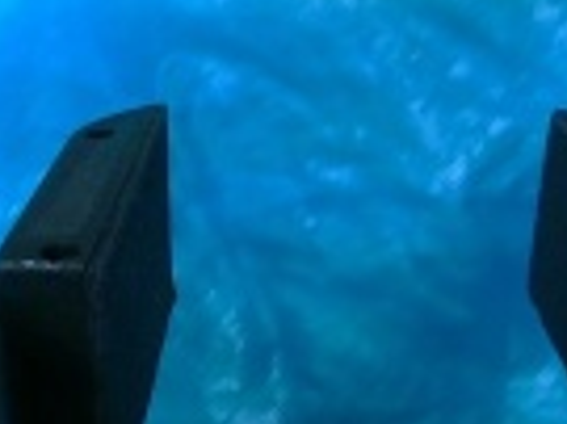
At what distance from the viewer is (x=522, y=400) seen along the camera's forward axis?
10.8 centimetres

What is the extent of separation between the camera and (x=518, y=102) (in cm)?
11.6

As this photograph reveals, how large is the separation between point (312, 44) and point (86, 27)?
0.111ft

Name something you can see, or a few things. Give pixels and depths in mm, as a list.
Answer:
- blue plastic bag (266, 73): 122 mm

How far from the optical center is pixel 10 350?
0.08m

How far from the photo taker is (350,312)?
0.370 feet

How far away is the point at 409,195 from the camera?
0.380 ft

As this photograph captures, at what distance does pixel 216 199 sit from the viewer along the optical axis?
119mm

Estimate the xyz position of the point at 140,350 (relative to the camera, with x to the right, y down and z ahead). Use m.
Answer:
(-0.014, 0.014, 0.091)

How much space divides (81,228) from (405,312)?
1.85 inches

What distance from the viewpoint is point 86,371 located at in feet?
0.25

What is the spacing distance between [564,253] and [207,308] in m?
0.04

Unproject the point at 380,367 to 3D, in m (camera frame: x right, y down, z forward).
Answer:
(0.012, 0.018, 0.111)

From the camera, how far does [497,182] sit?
11.5 centimetres

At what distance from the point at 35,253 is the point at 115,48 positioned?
58mm
